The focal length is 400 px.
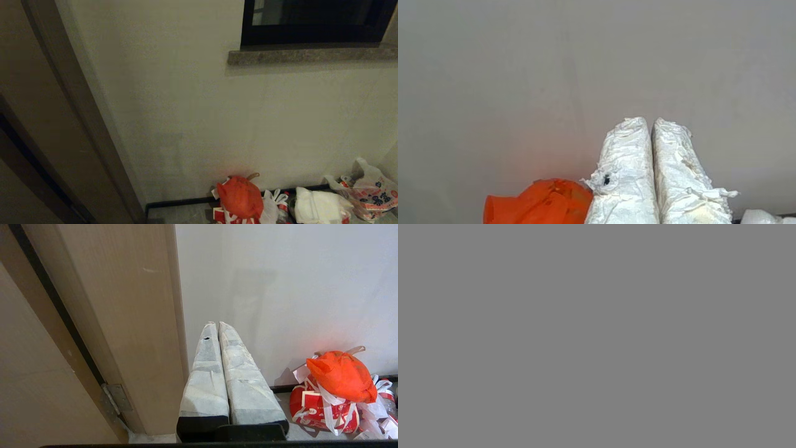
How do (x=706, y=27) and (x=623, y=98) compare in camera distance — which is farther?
(x=623, y=98)

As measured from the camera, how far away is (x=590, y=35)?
2.091ft

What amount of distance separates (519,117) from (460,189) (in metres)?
0.23

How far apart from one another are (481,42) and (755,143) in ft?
1.77

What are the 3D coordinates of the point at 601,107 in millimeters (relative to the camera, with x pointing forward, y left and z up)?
(717, -9, 5)

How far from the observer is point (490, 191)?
828 mm

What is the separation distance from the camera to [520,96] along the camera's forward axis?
2.287 ft

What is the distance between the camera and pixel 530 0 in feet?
1.98

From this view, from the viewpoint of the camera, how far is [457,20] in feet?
2.02

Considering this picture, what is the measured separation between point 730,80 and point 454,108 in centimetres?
48.1

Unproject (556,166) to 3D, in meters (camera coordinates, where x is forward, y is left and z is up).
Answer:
(0.793, 0.080, -0.109)

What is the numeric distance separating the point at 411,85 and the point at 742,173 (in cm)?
65.6

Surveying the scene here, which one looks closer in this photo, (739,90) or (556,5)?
(556,5)

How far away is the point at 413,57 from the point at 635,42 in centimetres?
35.1

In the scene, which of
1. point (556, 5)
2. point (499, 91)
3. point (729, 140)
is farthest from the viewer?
point (729, 140)

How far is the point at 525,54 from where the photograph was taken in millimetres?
653

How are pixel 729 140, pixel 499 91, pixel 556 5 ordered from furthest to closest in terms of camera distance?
1. pixel 729 140
2. pixel 499 91
3. pixel 556 5

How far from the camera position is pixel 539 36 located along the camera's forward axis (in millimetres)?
636

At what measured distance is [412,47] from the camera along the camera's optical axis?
63.9cm

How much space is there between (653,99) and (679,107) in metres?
0.05

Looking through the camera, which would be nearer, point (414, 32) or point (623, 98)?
point (414, 32)

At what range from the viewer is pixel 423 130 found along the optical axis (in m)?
0.73

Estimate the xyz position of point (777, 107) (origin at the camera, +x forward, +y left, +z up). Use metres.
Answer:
(0.731, -0.335, 0.008)
